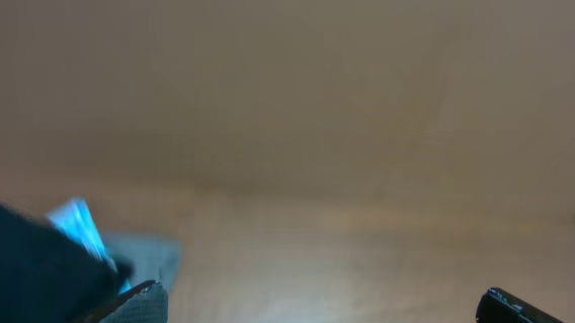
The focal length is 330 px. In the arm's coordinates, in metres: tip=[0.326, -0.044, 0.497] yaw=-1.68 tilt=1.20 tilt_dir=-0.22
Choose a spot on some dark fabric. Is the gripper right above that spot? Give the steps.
Dark fabric: at (57, 283)
Going straight down, the gripper lands: below the image
Offset right in the image ≈ -0.224 m
Offset up in the image ≈ 0.126 m
Image right, in the arm's axes = (cos(yaw), sin(yaw)) = (cos(-1.68), sin(-1.68)) = (-0.109, -0.994)
Image up, in the arm's axes = (-sin(yaw), cos(yaw)) = (0.994, -0.109)
Move = offset right × image right + offset up × image up = -0.224 × (-0.109, -0.994) + 0.126 × (0.994, -0.109) = (0.150, 0.209) m
Goal = tip + move = (0.326, -0.044) + (0.150, 0.209) = (0.476, 0.165) m
Length of the move = √(0.150² + 0.209²) = 0.257 m
Lined up (within 0.02 m)? 0.257 ≥ 0.02, so no
